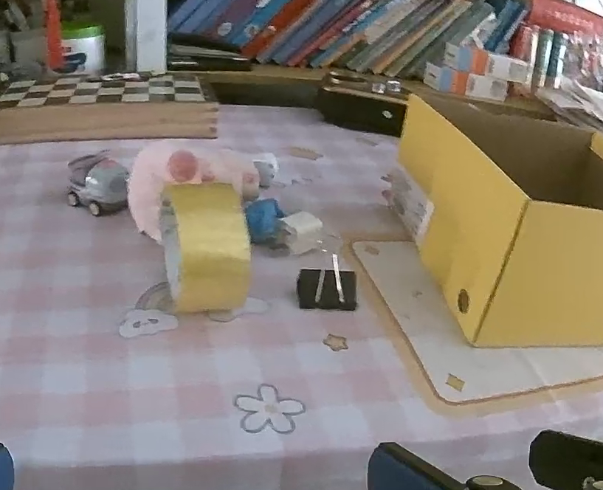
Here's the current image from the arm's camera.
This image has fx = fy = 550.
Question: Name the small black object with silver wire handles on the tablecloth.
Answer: It is a binder clip.

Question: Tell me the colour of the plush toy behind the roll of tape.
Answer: Light pink

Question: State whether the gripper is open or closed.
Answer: The gripper appears to be open.

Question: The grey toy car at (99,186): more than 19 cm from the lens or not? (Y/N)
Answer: Y

